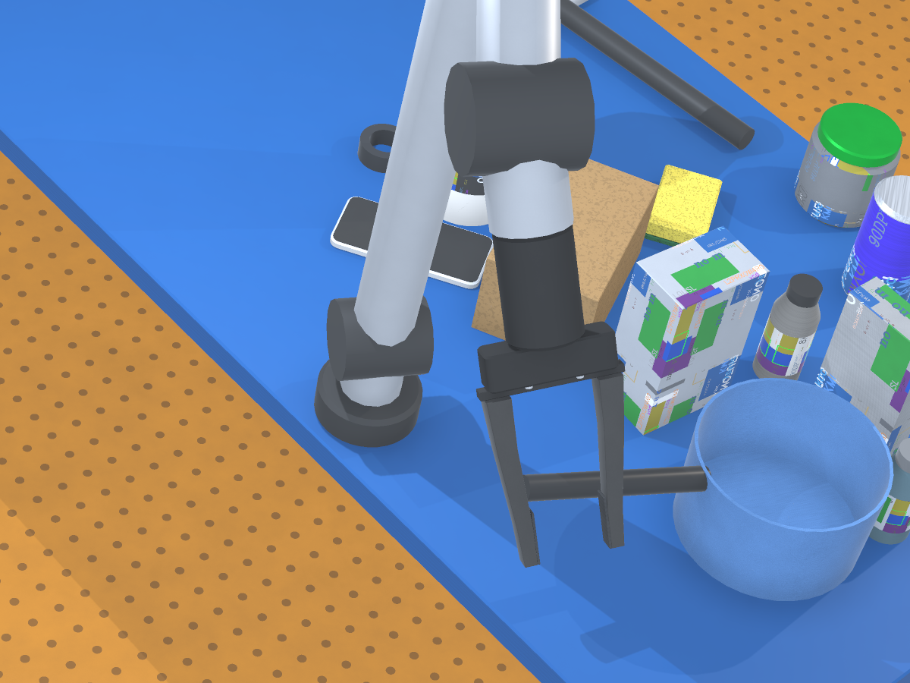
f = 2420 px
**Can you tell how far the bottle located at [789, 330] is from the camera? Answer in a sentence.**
The distance between the lens and the bottle located at [789, 330] is 216 cm.

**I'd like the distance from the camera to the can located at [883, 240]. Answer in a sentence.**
Along the camera's viewing axis, the can located at [883, 240] is 223 cm out.

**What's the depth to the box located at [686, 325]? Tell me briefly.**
The box located at [686, 325] sits 205 cm from the camera.

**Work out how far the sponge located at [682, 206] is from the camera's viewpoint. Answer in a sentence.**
The distance between the lens and the sponge located at [682, 206] is 232 cm.

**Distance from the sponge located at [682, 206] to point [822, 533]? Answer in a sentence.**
Between point [822, 533] and the sponge located at [682, 206], the distance is 46 cm.

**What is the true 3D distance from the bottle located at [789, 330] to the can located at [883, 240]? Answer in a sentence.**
In the real scene, the bottle located at [789, 330] and the can located at [883, 240] are separated by 15 cm, point to point.

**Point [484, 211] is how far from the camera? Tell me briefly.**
Point [484, 211] lies at roughly 228 cm from the camera.

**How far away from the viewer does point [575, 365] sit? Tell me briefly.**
The scene depth at point [575, 365] is 154 cm.

